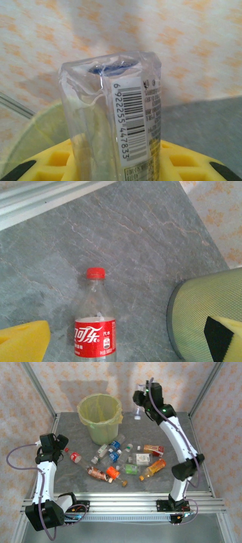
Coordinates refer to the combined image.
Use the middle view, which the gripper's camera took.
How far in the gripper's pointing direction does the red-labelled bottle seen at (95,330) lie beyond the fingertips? 8.6 cm along the approach axis.
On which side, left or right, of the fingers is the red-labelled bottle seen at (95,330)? Hmm, left.
